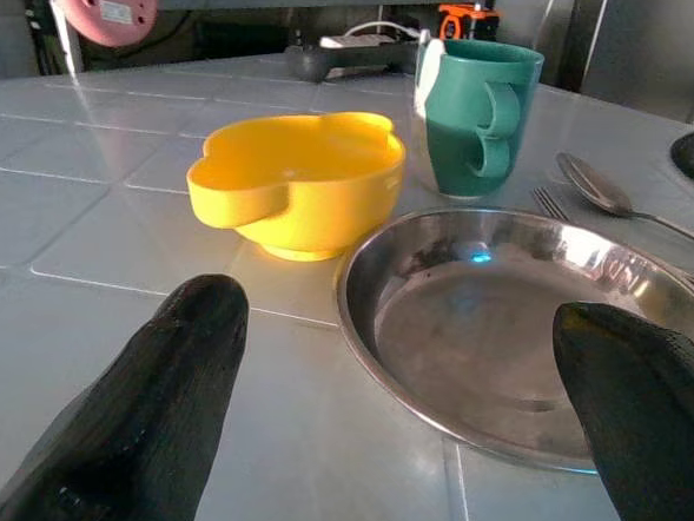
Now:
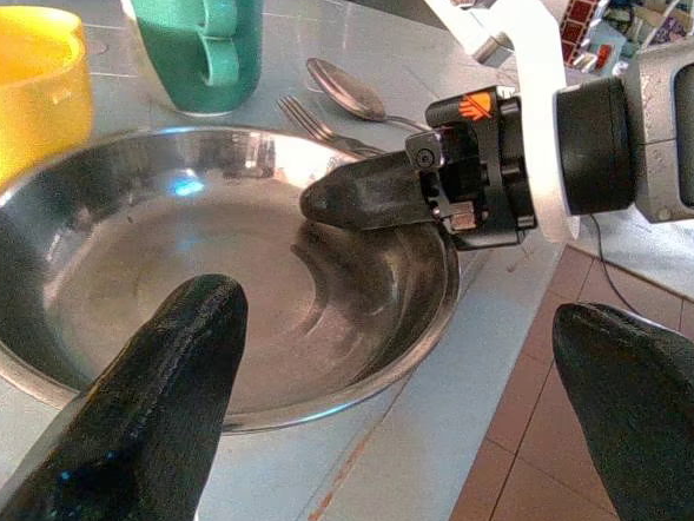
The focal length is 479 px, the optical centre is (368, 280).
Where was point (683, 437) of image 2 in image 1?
on the gripper
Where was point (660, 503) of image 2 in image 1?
on the gripper
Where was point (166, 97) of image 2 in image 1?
[433, 181]
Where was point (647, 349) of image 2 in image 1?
on the gripper
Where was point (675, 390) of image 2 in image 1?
on the gripper
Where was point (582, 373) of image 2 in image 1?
on the gripper
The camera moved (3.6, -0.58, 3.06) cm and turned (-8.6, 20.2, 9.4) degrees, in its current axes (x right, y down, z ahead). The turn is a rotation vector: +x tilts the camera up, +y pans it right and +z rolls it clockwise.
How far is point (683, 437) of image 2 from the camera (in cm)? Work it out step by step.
Match in image 1: it moves with the camera, so can't triangulate
Depth ≈ 6.3 cm
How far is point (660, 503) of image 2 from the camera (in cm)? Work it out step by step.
Match in image 1: it moves with the camera, so can't triangulate
Depth ≈ 6.7 cm
